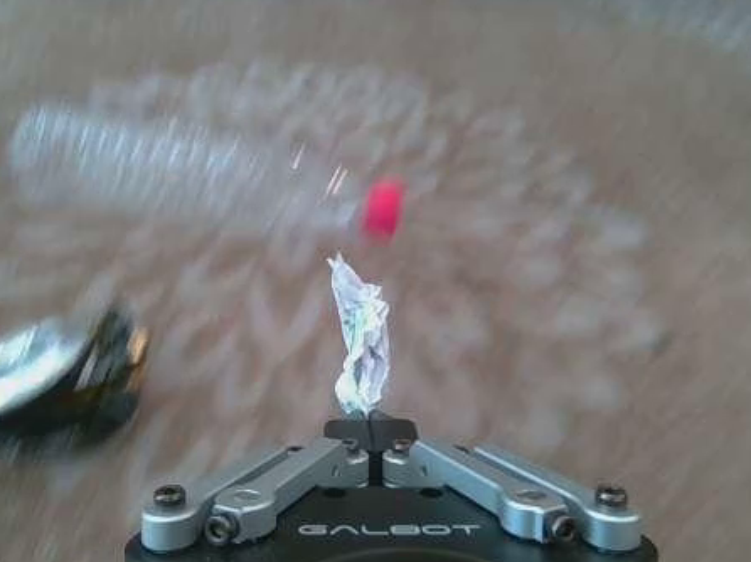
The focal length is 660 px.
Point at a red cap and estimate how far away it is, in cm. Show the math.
Pixel: (381, 222)
Opposite edges: (377, 237), (389, 180)
Apparent span = √((389 − 377)² + (237 − 180)²) = 58 px
Real span ≈ 3.5 cm
Depth = focal length × real span / apparent span = 660 × 3.5 / 58 = 39.8 cm
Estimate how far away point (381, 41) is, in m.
0.656
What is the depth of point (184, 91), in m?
0.549
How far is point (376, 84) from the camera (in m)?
0.583
